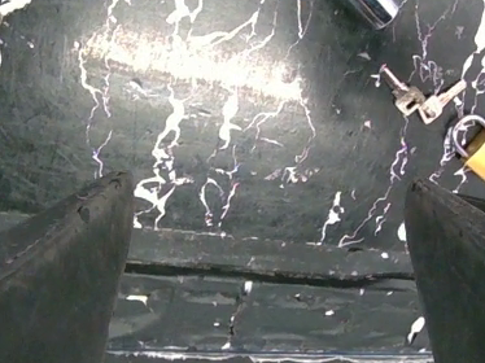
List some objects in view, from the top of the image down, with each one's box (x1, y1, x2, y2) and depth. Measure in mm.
1. silver key: [380, 66, 427, 117], 383 mm
2. silver key: [418, 79, 468, 124], 391 mm

